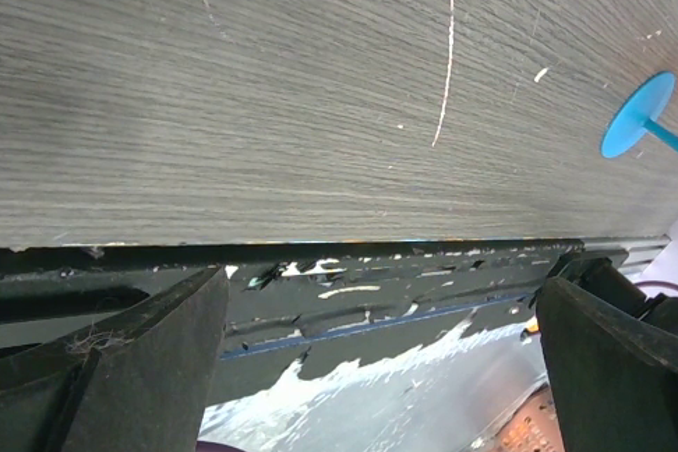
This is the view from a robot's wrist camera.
From the lens, the thin stem @ x=673, y=140 is about 39.1 centimetres away.
The thin stem @ x=673, y=140 lies to the gripper's right.
